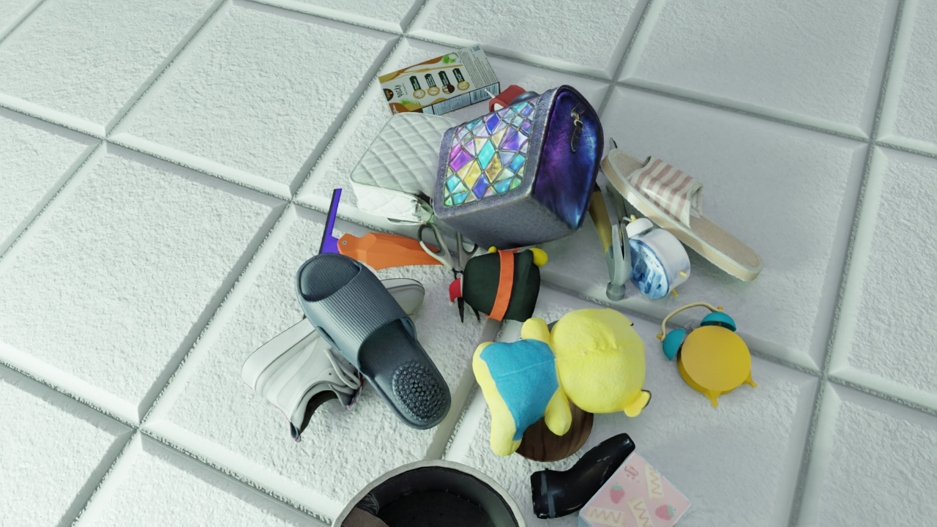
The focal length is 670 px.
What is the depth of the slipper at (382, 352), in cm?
82.1
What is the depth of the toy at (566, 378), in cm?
80.0
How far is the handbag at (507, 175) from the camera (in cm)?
93.4
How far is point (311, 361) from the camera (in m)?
0.836
